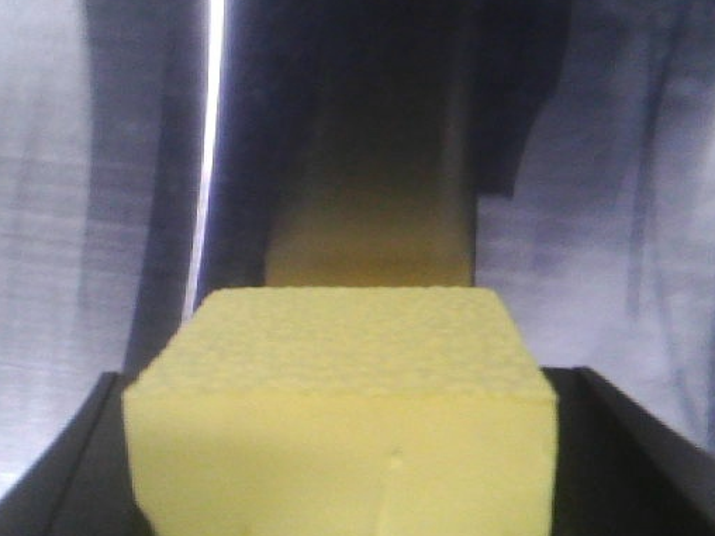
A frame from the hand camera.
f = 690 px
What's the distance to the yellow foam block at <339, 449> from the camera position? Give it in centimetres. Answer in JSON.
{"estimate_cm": 7.5}

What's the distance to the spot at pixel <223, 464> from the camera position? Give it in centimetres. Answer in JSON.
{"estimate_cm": 7.7}

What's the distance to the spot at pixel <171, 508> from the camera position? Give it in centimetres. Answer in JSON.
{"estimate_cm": 7.8}

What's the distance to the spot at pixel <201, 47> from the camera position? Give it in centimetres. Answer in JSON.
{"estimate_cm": 17.0}

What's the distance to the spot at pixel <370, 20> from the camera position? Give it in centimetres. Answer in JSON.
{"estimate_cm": 16.6}

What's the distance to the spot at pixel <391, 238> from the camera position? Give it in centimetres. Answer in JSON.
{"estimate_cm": 17.6}

